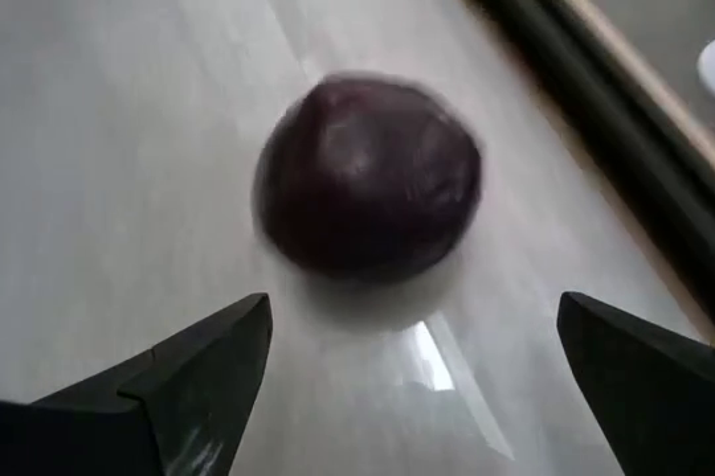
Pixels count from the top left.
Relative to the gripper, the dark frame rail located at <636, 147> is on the right.
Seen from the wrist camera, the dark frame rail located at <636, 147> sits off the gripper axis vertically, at 3.1 cm up.
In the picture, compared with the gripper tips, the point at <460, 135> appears higher.
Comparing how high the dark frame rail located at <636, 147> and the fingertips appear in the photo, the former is higher.
